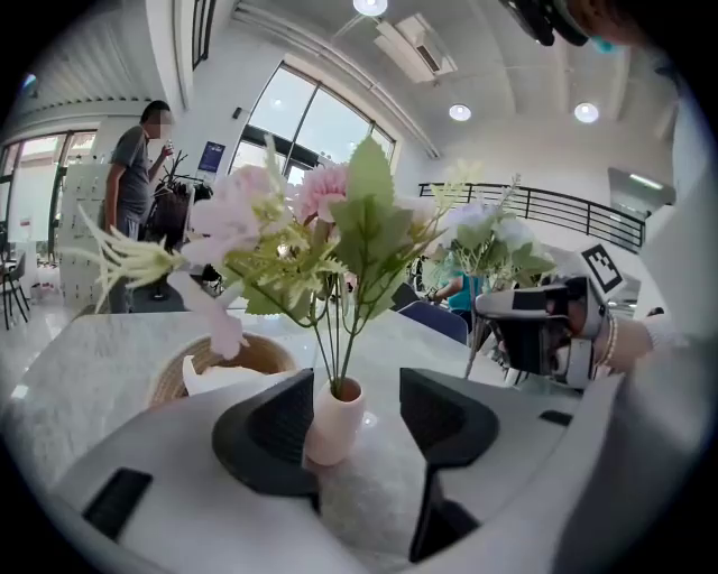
Q: Camera-to-surface at <263, 151> range?
A: 2.28 m
Q: camera distance: the surface at <293, 163> less than the surface at <399, 294>? (yes/no)
A: No
Q: Give me the depth of the surface at <250, 144>.
A: 2.08 m
Q: What's the depth of the surface at <294, 338> in this frame?
A: 0.42 m
